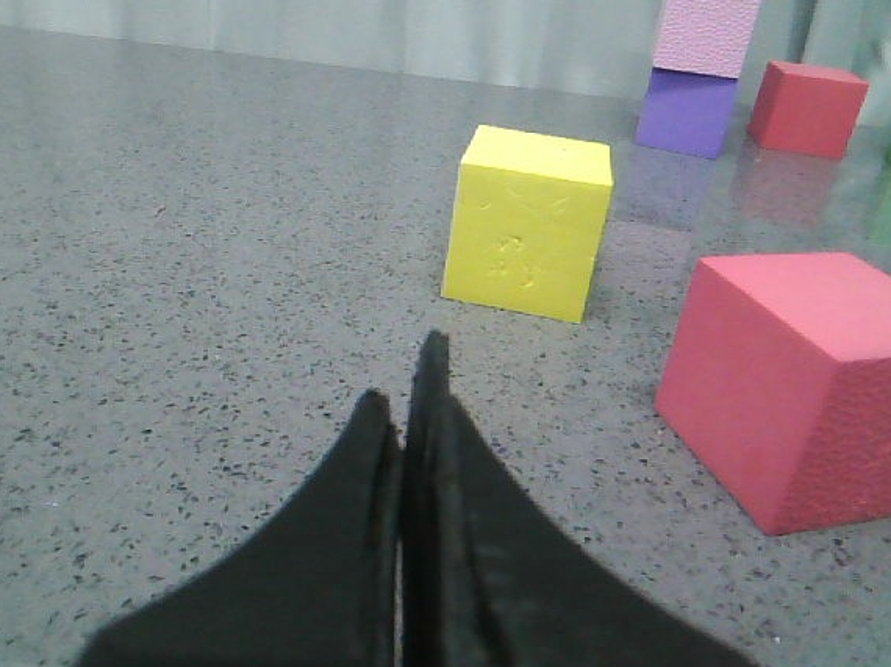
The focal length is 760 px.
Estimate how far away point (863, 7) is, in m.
0.693
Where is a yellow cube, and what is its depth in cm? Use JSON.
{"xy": [529, 219], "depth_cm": 30.6}
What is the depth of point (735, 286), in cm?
22.9
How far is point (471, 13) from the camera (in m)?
0.713
